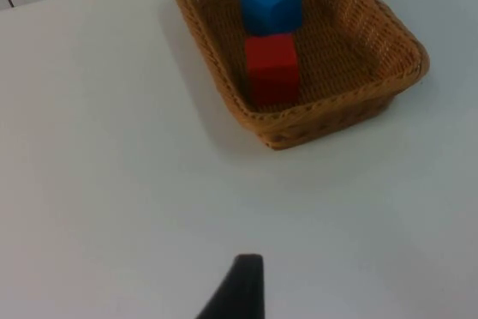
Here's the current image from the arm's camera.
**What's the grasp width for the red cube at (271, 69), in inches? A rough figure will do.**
2 inches.

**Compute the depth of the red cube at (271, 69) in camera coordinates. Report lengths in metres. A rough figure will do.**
0.50 metres.

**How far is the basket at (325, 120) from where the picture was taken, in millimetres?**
492 millimetres.

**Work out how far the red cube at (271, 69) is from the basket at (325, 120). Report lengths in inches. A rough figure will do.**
3 inches.

